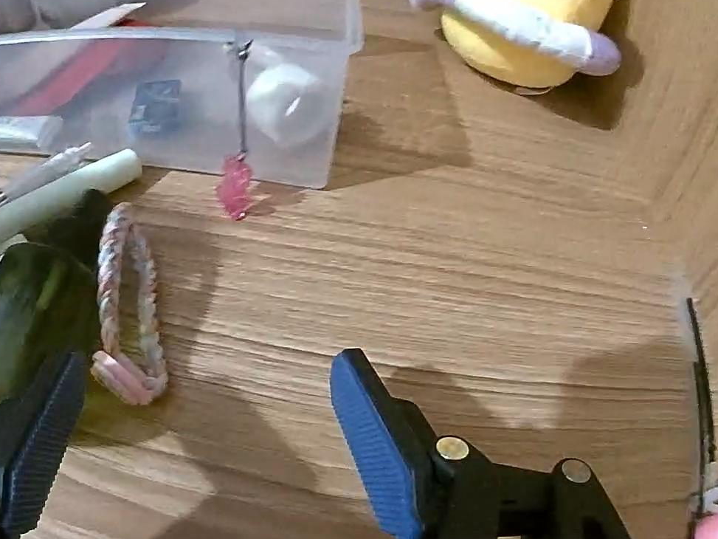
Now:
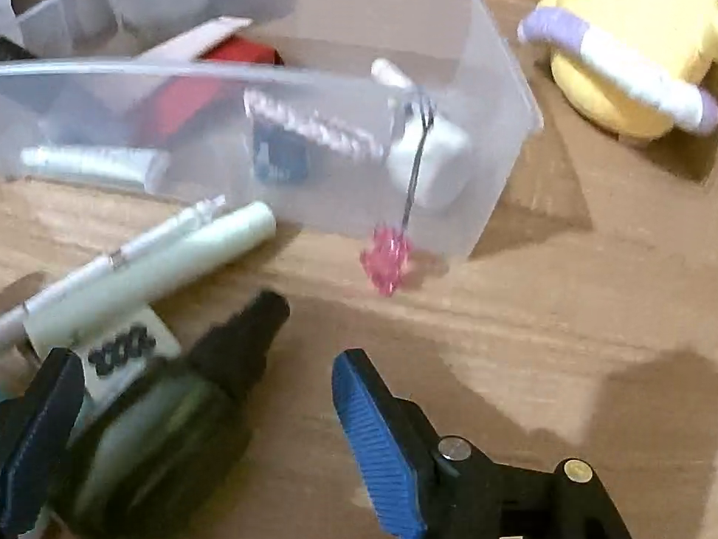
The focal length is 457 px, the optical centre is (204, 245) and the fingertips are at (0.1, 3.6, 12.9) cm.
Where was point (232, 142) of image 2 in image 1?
[116, 106]
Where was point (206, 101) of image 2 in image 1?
[97, 73]
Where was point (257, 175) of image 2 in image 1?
[132, 130]
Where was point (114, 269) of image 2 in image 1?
out of view
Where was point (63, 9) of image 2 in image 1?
out of view
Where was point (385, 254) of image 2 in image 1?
[233, 182]
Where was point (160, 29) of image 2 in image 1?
[75, 20]
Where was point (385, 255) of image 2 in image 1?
[233, 183]
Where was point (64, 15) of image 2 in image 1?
out of view
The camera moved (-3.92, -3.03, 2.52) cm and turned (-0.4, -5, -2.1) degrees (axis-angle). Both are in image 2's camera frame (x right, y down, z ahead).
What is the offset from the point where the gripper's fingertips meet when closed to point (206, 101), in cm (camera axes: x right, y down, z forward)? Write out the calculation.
Same point in image 1: (97, 73)
Lens distortion: too large to triangulate
Depth ≈ 16.3 cm
Right of the camera ≈ 0.1 cm
Down from the camera ≈ -5.3 cm
From the fingertips = (right, down, depth) - fingertips = (0.1, -5.3, 16.3) - (0.1, 3.6, 12.9) = (0.0, -8.9, 3.4) cm
If I closed now, would that point be between the fingertips? no
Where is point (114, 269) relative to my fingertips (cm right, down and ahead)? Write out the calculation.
Same point in image 1: out of view, so can't triangulate
Depth ≈ 16.3 cm
Right of the camera = (x - centre x) × depth / focal length = (114 - 204) × 16.3 / 457 = -3.2 cm
Down from the camera = (y - centre y) × depth / focal length = (269 - 245) × 16.3 / 457 = 0.9 cm
From the fingertips = (right, down, depth) - fingertips = (-3.2, 0.9, 16.3) - (0.1, 3.6, 12.9) = (-3.3, -2.7, 3.4) cm
If I closed now, would that point be between the fingertips? no
